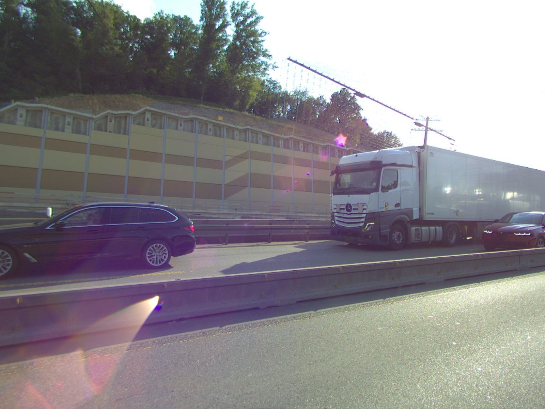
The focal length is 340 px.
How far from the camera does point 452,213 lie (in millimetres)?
14881

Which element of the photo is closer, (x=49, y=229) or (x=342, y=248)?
(x=49, y=229)

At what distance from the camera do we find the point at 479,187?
1617cm

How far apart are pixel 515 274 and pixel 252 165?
52.0m

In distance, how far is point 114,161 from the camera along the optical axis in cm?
4528

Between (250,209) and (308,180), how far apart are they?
18.1m

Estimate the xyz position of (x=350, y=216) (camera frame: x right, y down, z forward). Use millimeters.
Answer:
(2972, 458, 12859)

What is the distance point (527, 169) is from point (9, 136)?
49.5 metres

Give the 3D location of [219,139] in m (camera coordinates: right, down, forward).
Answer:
(-8.78, -10.22, 55.28)

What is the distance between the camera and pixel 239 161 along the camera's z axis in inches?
2246

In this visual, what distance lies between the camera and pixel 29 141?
39.7 metres

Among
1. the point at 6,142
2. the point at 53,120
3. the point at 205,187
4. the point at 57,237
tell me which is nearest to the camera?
the point at 57,237

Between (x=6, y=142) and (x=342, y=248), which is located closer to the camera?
(x=342, y=248)

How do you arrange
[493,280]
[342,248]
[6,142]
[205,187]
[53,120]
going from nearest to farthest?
[493,280], [342,248], [6,142], [53,120], [205,187]

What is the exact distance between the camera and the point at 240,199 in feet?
184

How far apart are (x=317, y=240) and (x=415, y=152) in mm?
5203

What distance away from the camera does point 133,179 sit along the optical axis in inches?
1828

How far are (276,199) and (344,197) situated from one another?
47.9 metres

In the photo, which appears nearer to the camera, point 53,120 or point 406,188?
point 406,188

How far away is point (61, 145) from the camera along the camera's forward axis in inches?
1642

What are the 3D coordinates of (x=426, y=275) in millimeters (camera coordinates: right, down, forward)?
(3217, 1423, 7071)

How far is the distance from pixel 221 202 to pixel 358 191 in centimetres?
4322

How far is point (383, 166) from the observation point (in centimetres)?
1234
